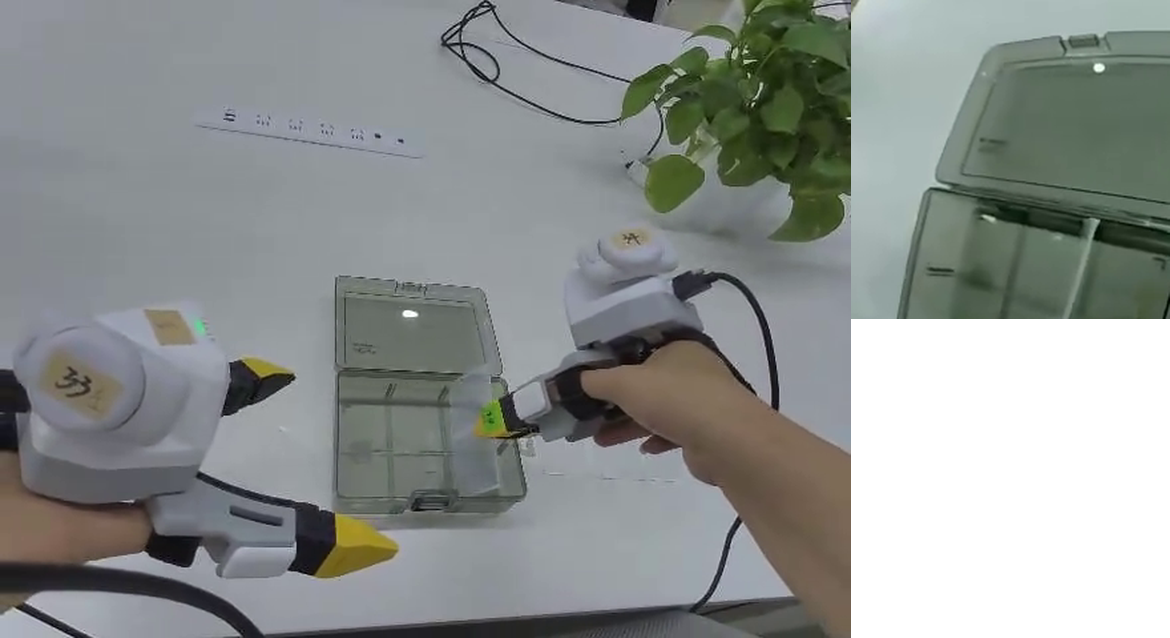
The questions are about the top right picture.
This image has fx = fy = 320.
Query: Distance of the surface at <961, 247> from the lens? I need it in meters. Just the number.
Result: 0.226
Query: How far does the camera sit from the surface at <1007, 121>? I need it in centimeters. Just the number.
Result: 21.3
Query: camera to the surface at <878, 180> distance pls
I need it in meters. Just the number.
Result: 0.328
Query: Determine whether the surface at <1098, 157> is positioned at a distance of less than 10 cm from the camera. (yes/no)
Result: no
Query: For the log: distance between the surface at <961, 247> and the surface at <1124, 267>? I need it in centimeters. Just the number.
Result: 12.1
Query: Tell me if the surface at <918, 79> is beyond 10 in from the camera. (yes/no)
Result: yes
